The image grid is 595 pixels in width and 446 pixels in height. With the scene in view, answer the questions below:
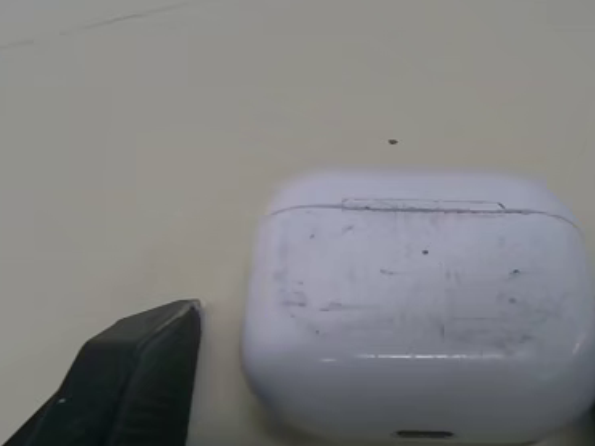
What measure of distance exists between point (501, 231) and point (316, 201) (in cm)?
2.7

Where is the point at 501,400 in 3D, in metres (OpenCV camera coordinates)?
(0.026, 0.023, 0.078)

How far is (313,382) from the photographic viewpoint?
0.081 meters

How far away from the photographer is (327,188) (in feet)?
0.321

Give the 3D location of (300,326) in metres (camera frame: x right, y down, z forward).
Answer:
(0.000, 0.014, 0.082)

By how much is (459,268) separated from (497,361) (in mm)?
14

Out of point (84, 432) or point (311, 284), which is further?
point (311, 284)

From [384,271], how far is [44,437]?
46 millimetres

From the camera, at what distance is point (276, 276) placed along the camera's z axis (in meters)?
0.087

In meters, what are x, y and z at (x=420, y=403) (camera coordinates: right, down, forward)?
(0.016, 0.023, 0.080)

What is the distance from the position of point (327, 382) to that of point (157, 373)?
2.2 cm

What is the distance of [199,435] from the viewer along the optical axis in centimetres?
9.7

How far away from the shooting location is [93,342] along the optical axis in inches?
3.13

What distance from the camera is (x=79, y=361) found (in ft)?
0.244

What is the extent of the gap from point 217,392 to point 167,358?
0.019 metres

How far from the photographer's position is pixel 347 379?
80 mm

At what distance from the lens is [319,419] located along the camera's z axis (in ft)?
0.272

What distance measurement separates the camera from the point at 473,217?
90 mm
